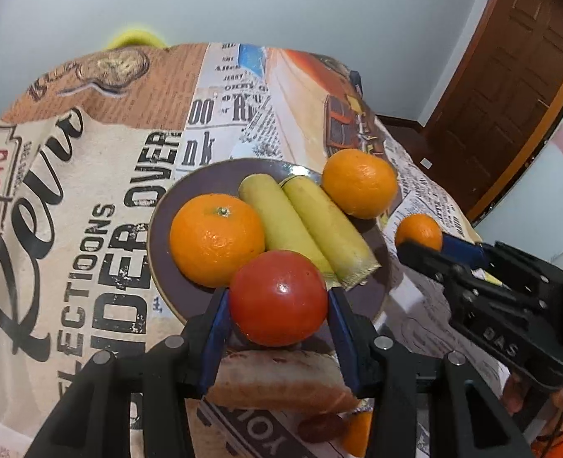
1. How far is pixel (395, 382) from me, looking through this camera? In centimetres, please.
It's roughly 5.5 centimetres from the lens.
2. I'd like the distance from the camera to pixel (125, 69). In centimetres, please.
Roughly 28.5 centimetres.
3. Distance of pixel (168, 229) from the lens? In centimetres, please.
I'd estimate 17.1 centimetres.
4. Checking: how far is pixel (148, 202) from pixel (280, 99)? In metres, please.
Roughly 0.235 metres in a straight line.
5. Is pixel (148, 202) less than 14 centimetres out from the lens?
No.
